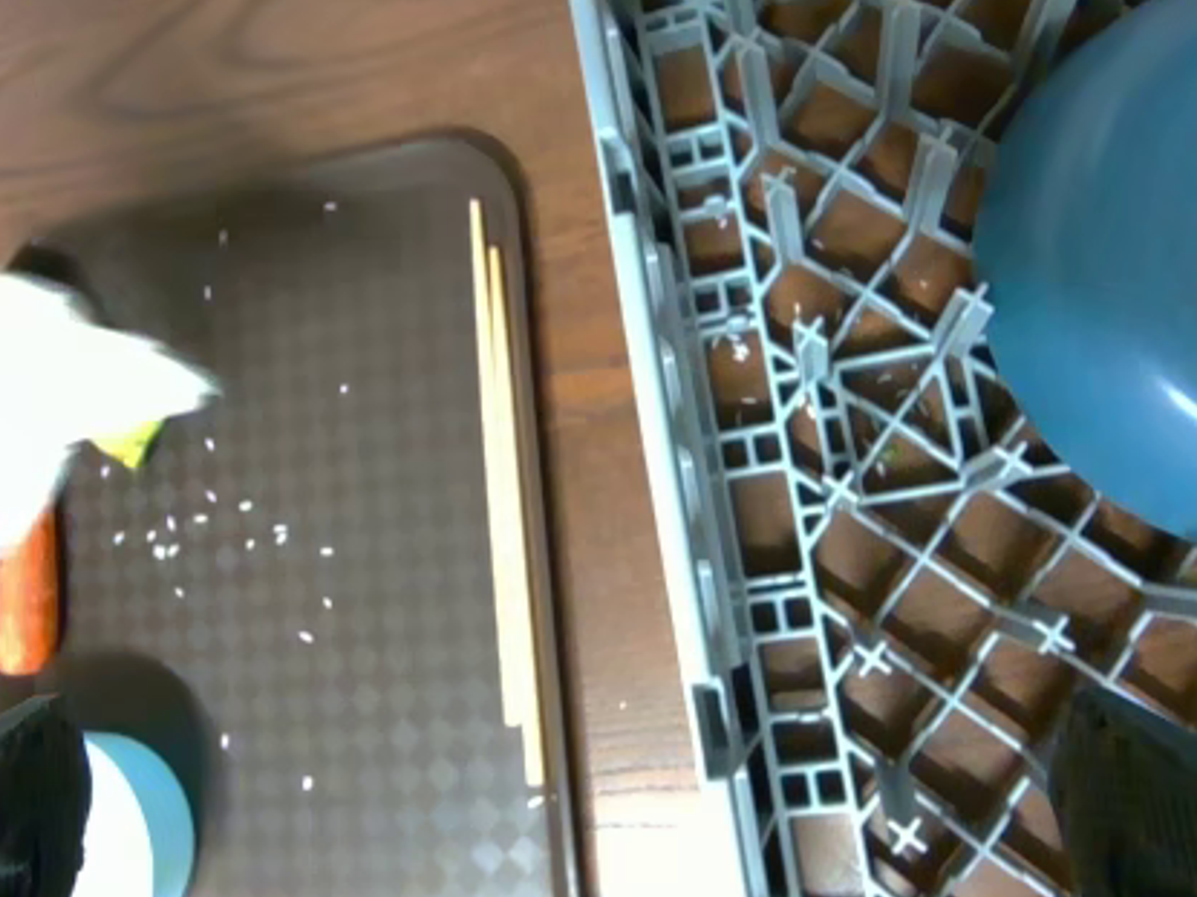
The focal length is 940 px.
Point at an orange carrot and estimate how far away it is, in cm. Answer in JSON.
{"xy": [24, 601], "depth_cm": 46.0}
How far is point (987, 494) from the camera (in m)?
0.361
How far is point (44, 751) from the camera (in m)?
0.085
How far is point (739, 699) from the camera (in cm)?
34.5
